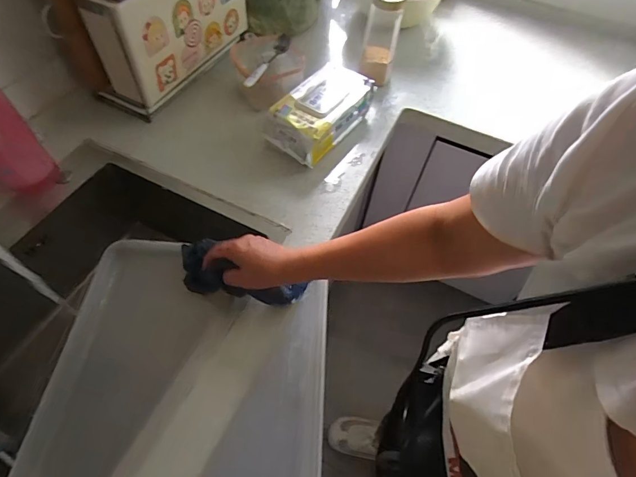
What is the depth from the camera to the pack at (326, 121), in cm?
77.5
